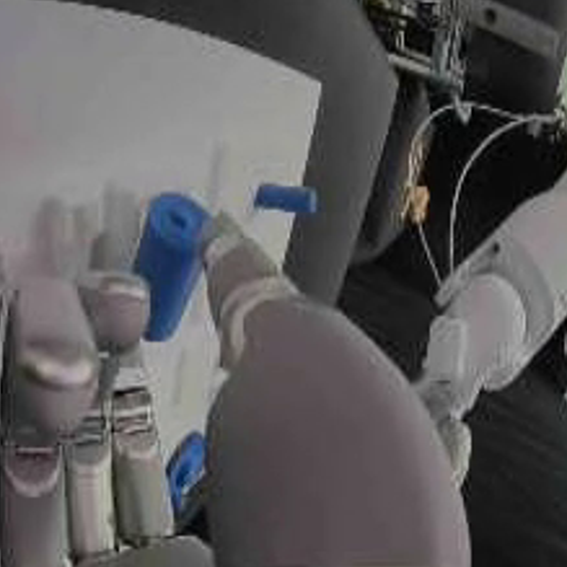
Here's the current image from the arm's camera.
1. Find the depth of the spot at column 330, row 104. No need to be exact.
Approximately 0.37 metres.
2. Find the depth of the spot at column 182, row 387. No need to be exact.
Approximately 0.27 metres.
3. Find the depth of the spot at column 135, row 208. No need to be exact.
Approximately 0.16 metres.
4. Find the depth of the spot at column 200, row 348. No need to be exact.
Approximately 0.28 metres.
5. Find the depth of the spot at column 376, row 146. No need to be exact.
Approximately 0.64 metres.
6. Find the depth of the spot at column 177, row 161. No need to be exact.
Approximately 0.18 metres.
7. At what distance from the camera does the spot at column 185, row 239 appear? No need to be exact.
Approximately 0.15 metres.
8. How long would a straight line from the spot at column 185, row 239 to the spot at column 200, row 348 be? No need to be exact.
Approximately 0.15 metres.
